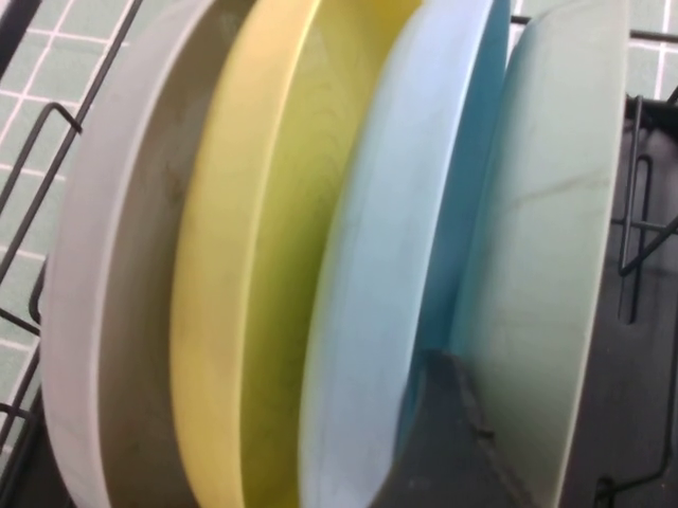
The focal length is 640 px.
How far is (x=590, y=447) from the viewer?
0.24m

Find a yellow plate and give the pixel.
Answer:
(255, 266)

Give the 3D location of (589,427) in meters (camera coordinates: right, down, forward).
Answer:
(0.092, 0.062, 0.241)

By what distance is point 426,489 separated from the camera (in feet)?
0.23

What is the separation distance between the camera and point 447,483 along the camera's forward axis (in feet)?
0.23

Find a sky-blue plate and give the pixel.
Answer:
[392,275]

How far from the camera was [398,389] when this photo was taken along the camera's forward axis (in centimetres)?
9.5

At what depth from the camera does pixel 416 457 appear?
0.08 meters

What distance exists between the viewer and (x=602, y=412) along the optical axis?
0.24 metres

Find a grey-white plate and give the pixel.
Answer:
(118,297)

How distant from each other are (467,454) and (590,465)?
0.18m

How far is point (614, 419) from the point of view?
9.48 inches

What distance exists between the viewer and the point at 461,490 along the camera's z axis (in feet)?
0.22

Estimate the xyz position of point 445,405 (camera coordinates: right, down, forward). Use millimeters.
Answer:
(15, 20, 90)
